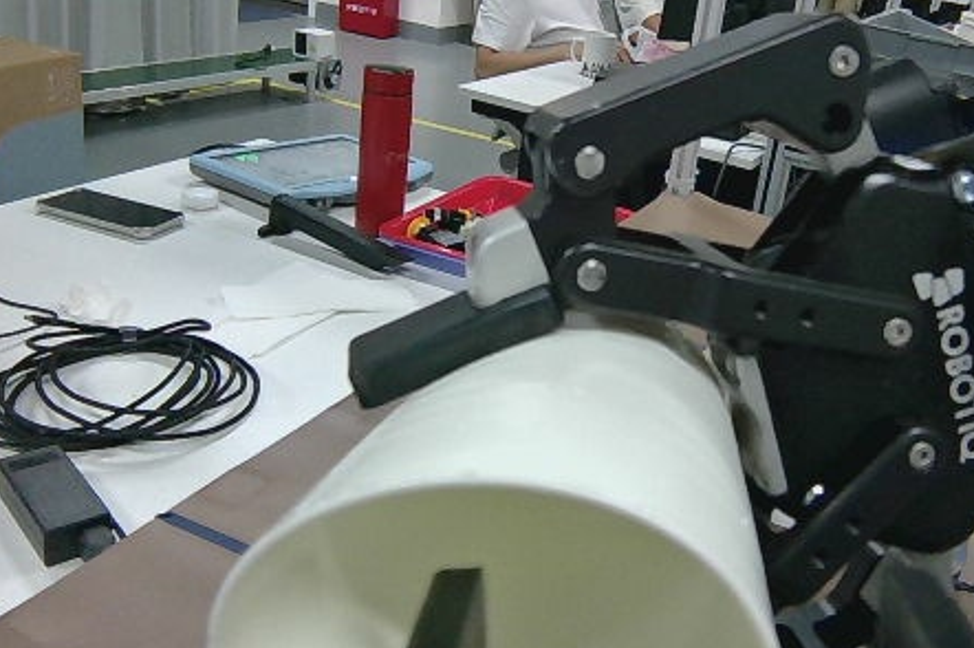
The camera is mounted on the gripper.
<question>Tell me which way, left or right, the TCP should go for the white cup located at (565, 466).</question>
<answer>left</answer>
<question>What is the vertical displacement of the white cup located at (565, 466) from the gripper axis in the gripper frame (inches)?</question>
<answer>up 1.3</answer>
<question>Give the depth of the white cup located at (565, 466) relative to the camera. Give it in inches. Leave out the unit.</question>
<answer>5.1</answer>
